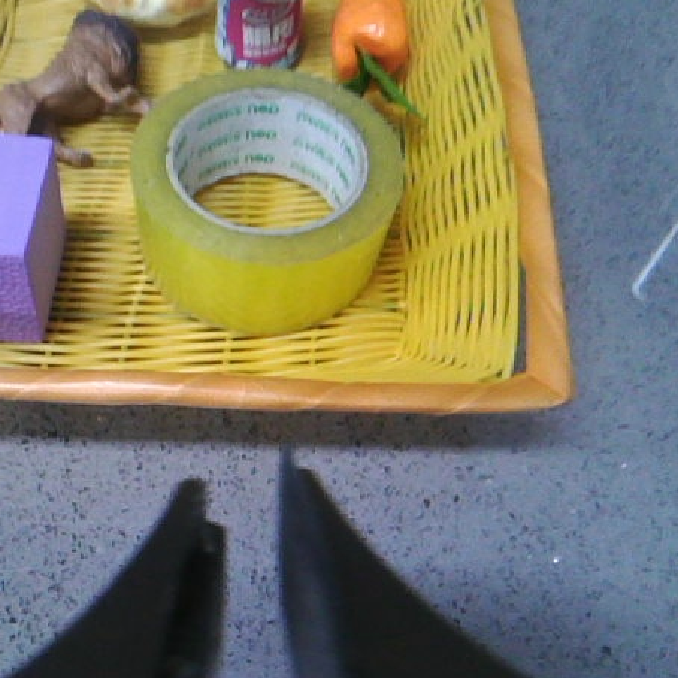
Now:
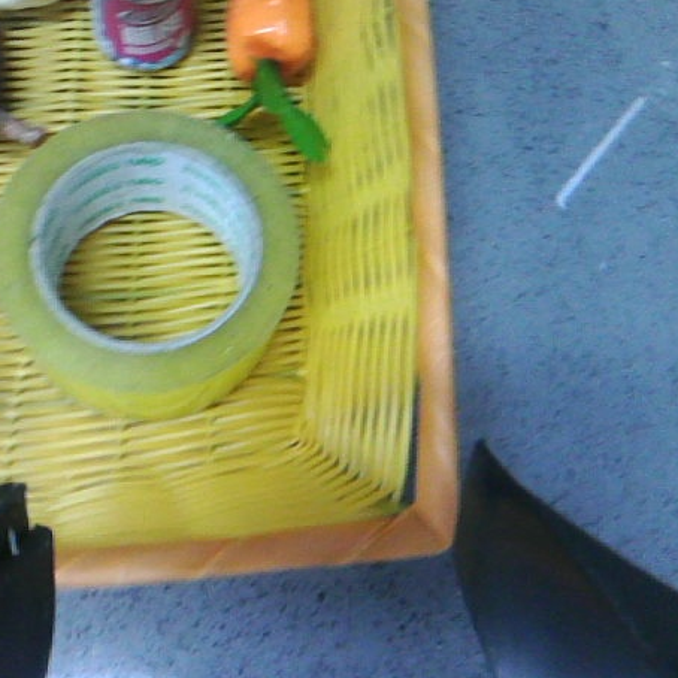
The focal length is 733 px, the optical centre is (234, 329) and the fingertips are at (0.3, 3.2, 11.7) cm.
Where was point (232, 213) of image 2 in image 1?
[339, 152]
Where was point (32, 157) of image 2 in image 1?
[169, 96]
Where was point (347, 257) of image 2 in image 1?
[445, 200]
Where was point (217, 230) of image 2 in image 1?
[320, 186]
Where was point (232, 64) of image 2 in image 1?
[335, 64]
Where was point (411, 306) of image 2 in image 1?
[512, 215]
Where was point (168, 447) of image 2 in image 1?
[274, 357]
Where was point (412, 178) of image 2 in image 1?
[507, 114]
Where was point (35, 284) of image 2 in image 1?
[169, 179]
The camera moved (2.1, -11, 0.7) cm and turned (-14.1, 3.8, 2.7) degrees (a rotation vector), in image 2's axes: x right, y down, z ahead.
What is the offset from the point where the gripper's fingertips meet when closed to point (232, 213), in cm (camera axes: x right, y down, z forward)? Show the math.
Same point in image 1: (339, 152)
Lens distortion: small
With the camera's turn undone = (339, 152) rotated by (14.1, -3.8, -2.7) degrees = (284, -57)
Parallax in y = -57 − 213 = -270 px
Pixels from centre = -57 − 329 = -386 px
Depth = (focal length × move down − pixels from centre × move ahead) ÷ parallax = (733 × (-11) − (-386) × 0.7) ÷ (-270) = (-8063 − (-270.2)) ÷ (-270) = -7792.8 ÷ (-270) = 28.9 cm
Right of the camera = (x − centre x) × depth ÷ focal length = (232 − 234) × 28.9 ÷ 733 = -0.1 cm
Down from the camera = (y − centre y) × depth ÷ focal length = (213 − 329) × 28.9 ÷ 733 = -4.6 cm
From the fingertips = (right, down, depth) − fingertips = (-0.1, -4.6, 28.9) − (0.3, 3.2, 11.7) = (-0.4, -7.8, 17.2) cm
Between the fingers? no
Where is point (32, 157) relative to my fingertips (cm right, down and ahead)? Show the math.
Same point in image 1: (169, 96)
Lens distortion: small
With the camera's turn undone = (169, 96) rotated by (14.1, -3.8, -2.7) degrees = (91, -123)
Parallax in y = -123 − 157 = -280 px
Pixels from centre = -123 − 329 = -452 px
Depth = (focal length × move down − pixels from centre × move ahead) ÷ parallax = (733 × (-11) − (-452) × 0.7) ÷ (-280) = (-8063 − (-316.4)) ÷ (-280) = -7746.6 ÷ (-280) = 27.7 cm
Right of the camera = (x − centre x) × depth ÷ focal length = (32 − 234) × 27.7 ÷ 733 = -7.6 cm
Down from the camera = (y − centre y) × depth ÷ focal length = (157 − 329) × 27.7 ÷ 733 = -6.5 cm
From the fingertips = (right, down, depth) − fingertips = (-7.6, -6.5, 27.7) − (0.3, 3.2, 11.7) = (-7.9, -9.7, 16.0) cm
Between the fingers? no
